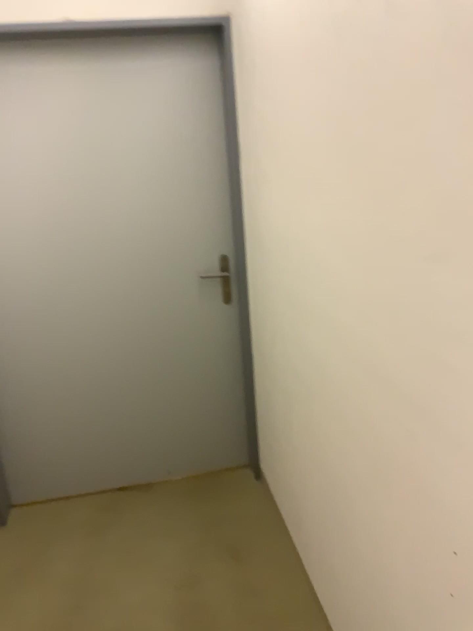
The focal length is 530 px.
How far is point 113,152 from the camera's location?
218 cm

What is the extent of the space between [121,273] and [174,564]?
1204 mm

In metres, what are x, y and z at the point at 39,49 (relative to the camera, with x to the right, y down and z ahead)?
(-0.75, -0.99, 2.02)

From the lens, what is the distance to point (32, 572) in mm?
2072

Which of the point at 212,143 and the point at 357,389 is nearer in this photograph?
the point at 357,389

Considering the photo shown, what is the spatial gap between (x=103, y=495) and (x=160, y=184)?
147cm

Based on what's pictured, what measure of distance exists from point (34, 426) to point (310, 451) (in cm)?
137

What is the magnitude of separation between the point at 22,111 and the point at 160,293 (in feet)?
3.00

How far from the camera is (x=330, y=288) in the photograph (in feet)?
4.34

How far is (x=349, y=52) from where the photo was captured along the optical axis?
1.06 m

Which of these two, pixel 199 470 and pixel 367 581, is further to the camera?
pixel 199 470

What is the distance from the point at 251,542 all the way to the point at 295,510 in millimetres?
328

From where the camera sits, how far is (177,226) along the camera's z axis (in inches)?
91.0

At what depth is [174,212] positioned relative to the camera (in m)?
2.29

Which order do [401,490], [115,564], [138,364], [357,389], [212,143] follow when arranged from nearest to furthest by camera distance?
[401,490] < [357,389] < [115,564] < [212,143] < [138,364]

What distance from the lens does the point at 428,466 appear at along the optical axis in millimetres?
937

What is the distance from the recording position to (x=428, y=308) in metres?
0.88

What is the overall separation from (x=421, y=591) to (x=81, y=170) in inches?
74.0

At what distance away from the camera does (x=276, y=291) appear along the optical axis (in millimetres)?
1868

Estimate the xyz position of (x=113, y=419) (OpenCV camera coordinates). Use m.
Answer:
(-0.57, 0.52, 2.48)

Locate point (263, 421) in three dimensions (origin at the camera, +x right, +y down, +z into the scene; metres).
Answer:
(0.12, 0.50, 2.34)

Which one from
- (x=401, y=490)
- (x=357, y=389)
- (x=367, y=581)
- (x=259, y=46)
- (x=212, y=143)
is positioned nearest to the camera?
(x=401, y=490)

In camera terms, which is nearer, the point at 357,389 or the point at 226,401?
the point at 357,389
